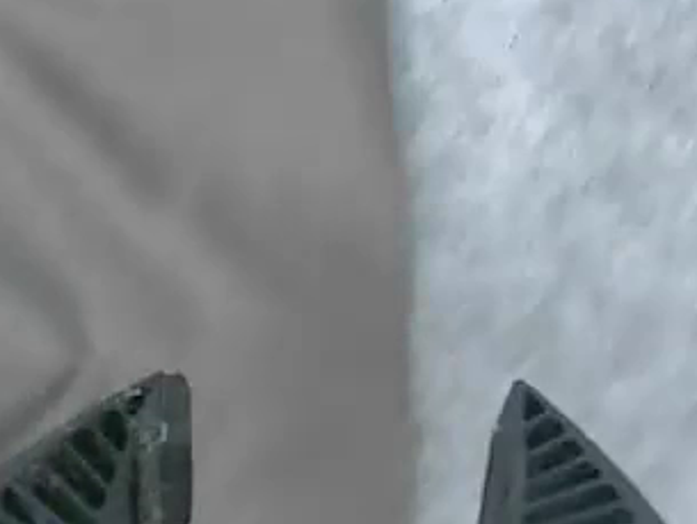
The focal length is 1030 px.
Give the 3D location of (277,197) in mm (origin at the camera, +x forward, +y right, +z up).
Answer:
(198, -14, 12)

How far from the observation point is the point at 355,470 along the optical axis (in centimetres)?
21.7

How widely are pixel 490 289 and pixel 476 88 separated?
0.137ft

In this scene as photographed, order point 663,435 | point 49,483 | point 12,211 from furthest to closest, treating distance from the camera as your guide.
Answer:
point 663,435 → point 12,211 → point 49,483

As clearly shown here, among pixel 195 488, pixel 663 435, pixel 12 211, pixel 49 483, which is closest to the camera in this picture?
pixel 49 483

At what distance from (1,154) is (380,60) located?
7.3cm

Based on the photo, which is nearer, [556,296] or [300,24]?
[300,24]

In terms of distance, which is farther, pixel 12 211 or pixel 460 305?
pixel 460 305

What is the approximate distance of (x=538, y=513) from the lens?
0.355 feet

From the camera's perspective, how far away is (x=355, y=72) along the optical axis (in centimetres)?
19.7

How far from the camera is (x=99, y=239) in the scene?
0.623ft

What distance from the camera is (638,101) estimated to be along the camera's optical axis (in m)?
0.22

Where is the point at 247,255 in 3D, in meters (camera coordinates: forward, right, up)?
(0.199, -0.020, 0.001)

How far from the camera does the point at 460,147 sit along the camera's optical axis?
0.680ft

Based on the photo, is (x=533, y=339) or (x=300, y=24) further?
(x=533, y=339)

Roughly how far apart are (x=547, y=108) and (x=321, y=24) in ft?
0.17

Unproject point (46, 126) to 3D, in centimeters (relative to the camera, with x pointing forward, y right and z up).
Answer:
(18.1, -5.4, 2.4)

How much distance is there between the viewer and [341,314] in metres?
0.21

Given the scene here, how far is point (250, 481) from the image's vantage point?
0.21m

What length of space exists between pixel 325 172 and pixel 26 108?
2.27 inches

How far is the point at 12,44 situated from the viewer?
0.17 m

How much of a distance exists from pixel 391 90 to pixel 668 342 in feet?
0.28

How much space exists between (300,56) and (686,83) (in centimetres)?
8.3
